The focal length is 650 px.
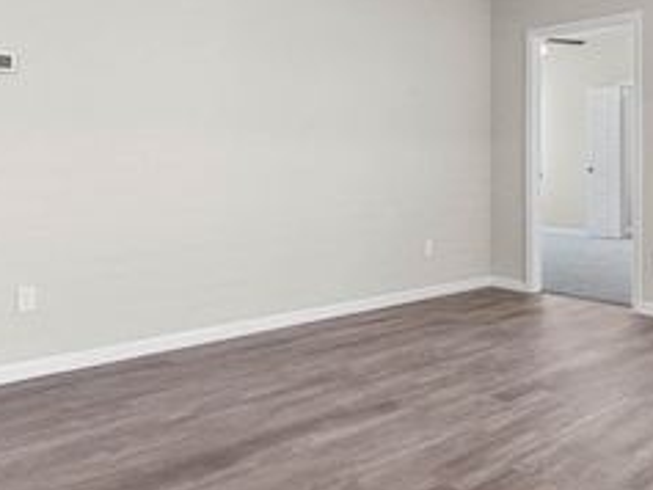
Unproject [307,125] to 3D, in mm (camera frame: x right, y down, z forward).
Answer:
(-110, -884, 4597)

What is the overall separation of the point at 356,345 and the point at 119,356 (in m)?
1.38

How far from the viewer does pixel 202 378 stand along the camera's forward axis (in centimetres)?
362

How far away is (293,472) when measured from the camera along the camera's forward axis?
2.55 metres

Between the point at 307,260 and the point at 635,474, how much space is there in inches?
107

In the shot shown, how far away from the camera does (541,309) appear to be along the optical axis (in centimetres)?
496

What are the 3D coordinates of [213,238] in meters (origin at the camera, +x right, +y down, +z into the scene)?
(-0.69, -0.08, 4.26)

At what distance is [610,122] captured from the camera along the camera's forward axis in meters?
8.72

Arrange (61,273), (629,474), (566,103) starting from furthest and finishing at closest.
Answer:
(566,103) → (61,273) → (629,474)

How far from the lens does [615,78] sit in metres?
8.70

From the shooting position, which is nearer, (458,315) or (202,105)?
(202,105)

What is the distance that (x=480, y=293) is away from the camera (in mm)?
5618

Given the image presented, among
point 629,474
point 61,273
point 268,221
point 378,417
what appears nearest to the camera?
point 629,474

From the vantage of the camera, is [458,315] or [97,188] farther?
[458,315]

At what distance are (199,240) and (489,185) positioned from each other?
286 centimetres

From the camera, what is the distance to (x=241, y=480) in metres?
2.51

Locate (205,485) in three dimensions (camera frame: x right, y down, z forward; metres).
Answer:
(-0.41, 0.83, 2.48)

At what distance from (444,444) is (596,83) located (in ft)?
25.5

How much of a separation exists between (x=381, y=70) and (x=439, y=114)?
0.74 m

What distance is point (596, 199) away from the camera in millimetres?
8929

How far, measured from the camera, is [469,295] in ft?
18.1

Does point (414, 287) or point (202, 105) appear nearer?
point (202, 105)

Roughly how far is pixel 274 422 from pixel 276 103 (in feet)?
7.40
